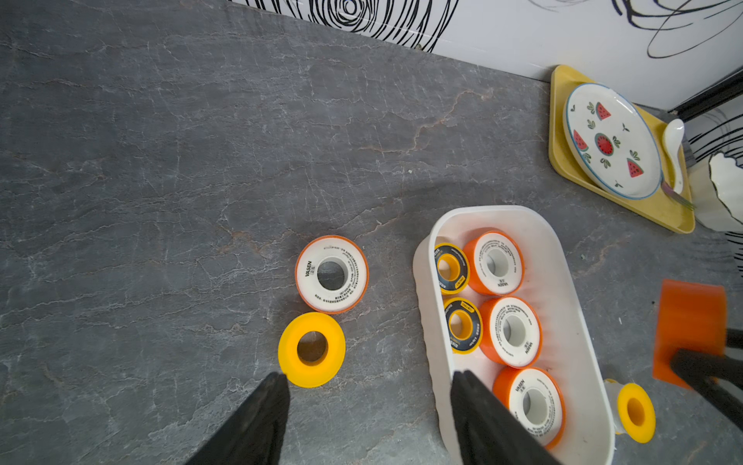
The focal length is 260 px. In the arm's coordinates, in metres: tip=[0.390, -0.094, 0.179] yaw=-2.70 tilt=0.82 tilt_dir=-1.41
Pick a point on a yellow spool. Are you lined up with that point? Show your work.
Yellow spool: at (311, 350)
Going straight down, the gripper lands at: (318, 346)
Offset right in the picture ~ -0.006 m
Offset up in the picture ~ -0.003 m
Picture right, in the arm's axes = (cos(yaw), sin(yaw)) = (cos(-2.70), sin(-2.70)) = (-0.904, -0.427)
Picture up, in the arm's axes = (-sin(yaw), cos(yaw)) = (0.427, -0.904)
Move = offset right * picture right + offset up * picture up = -0.006 * (-0.904, -0.427) + (-0.003) * (0.427, -0.904) = (0.004, 0.005) m
Target = tip + move = (0.390, -0.094) + (0.004, 0.005) = (0.394, -0.089) m
Distance to move = sqrt(0.004**2 + 0.005**2) = 0.006 m
Lined up (within 0.02 m)? 0.006 < 0.02, so yes
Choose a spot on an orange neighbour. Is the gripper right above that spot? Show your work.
Orange neighbour: at (332, 274)
Going straight down, the gripper lands at: (318, 346)
Offset right in the picture ~ 0.011 m
Offset up in the picture ~ 0.066 m
Picture right, in the arm's axes = (cos(yaw), sin(yaw)) = (cos(-2.70), sin(-2.70)) = (-0.904, -0.427)
Picture up, in the arm's axes = (-sin(yaw), cos(yaw)) = (0.427, -0.904)
Move = offset right * picture right + offset up * picture up = 0.011 * (-0.904, -0.427) + 0.066 * (0.427, -0.904) = (0.018, -0.064) m
Target = tip + move = (0.390, -0.094) + (0.018, -0.064) = (0.408, -0.158) m
Distance to move = sqrt(0.018**2 + (-0.064)**2) = 0.066 m
Lined up (within 0.02 m)? 0.066 >= 0.02, so no
